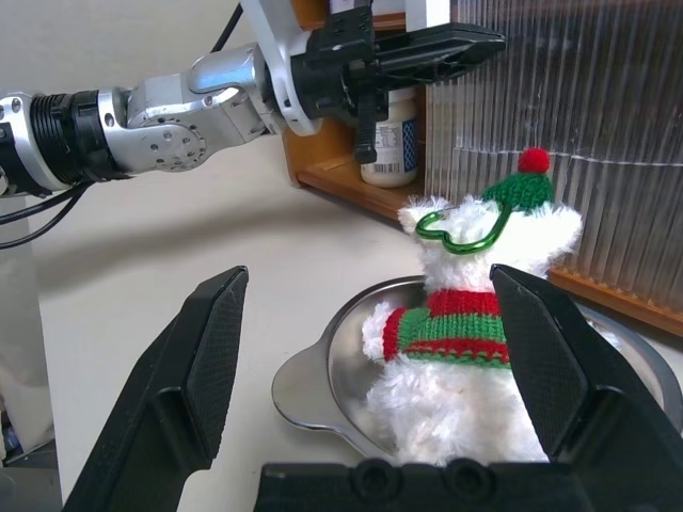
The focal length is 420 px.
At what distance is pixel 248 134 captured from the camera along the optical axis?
11.19 inches

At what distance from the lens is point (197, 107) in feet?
0.852

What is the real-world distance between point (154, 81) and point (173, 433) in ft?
0.861

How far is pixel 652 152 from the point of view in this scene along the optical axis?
0.200 meters

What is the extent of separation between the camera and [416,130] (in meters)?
0.385

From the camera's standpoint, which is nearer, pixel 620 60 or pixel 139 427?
pixel 139 427

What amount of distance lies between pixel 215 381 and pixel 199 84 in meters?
0.230

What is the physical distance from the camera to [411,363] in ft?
0.580

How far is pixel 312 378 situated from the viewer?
0.610 ft

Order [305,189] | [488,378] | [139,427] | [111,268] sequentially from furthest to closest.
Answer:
[305,189] > [111,268] > [488,378] > [139,427]

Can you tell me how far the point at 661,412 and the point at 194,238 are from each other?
0.401 meters

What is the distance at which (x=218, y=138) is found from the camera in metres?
0.281

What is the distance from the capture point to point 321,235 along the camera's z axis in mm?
391

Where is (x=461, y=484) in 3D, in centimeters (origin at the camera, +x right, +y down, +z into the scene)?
(1.8, 3.3, 6.0)

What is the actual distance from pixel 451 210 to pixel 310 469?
0.503 ft

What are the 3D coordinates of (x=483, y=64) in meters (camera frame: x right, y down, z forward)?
(0.087, -0.112, 0.245)

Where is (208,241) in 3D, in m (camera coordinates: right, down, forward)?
(-0.122, -0.014, 0.406)

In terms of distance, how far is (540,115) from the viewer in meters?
0.236

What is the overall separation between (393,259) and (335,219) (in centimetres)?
9.6

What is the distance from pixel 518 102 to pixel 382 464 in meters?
0.239

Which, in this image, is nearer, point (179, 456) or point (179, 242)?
point (179, 456)

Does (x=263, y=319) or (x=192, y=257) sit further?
(x=192, y=257)

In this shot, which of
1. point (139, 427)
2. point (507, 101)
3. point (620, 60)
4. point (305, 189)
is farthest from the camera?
point (305, 189)
